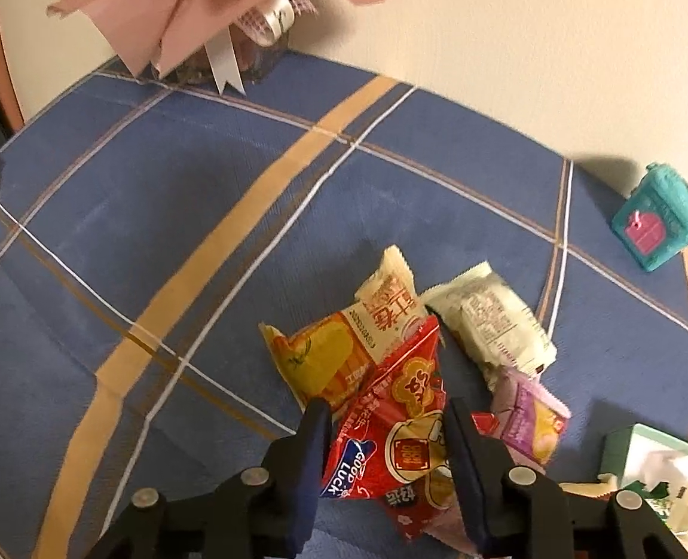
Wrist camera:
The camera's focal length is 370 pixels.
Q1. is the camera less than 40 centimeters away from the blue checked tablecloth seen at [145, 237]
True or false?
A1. True.

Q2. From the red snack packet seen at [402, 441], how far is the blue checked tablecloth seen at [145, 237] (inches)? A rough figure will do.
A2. 9 inches.

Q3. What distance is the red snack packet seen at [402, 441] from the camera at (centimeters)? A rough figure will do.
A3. 11 centimeters.

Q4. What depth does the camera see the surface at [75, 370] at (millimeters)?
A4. 185 millimeters.

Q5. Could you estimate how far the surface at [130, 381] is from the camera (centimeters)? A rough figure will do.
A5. 19 centimeters.

